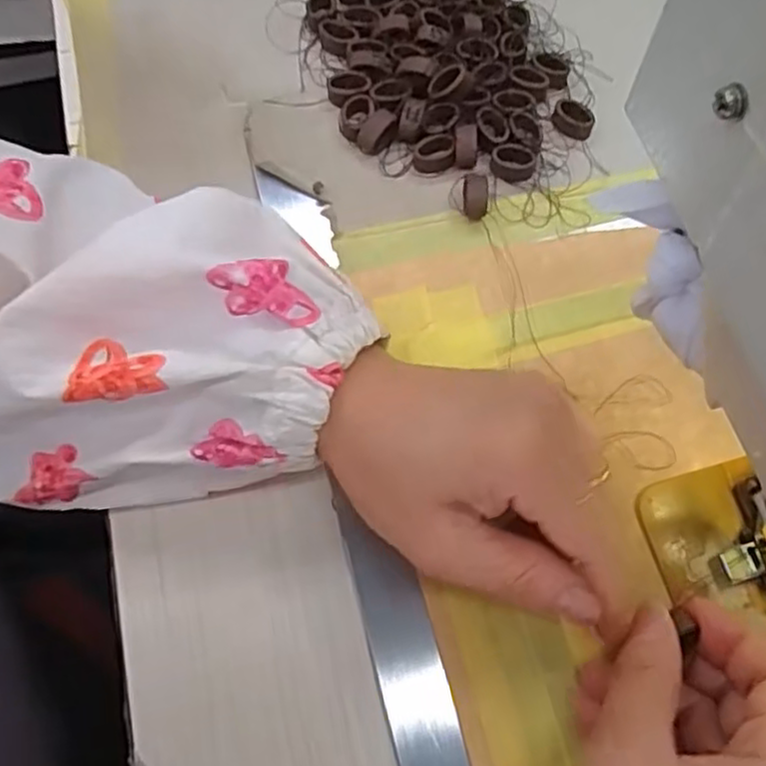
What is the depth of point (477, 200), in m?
0.31
